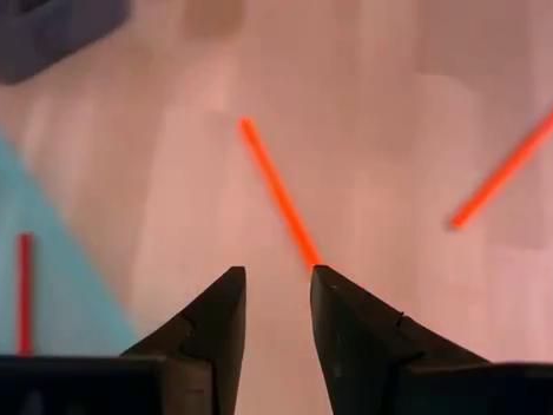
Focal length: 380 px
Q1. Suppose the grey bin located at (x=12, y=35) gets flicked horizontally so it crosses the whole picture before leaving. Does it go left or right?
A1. right

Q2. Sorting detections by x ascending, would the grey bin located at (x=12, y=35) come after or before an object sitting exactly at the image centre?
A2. before

